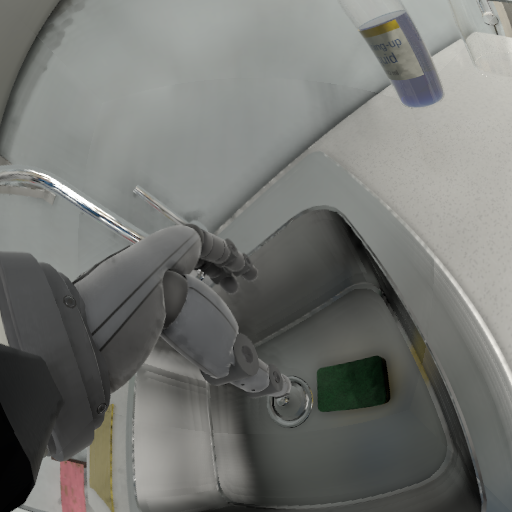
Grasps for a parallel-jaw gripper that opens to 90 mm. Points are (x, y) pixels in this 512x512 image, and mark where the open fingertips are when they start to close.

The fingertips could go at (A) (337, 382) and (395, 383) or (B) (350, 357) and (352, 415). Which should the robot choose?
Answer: B

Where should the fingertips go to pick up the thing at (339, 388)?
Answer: [[352, 356], [357, 415]]

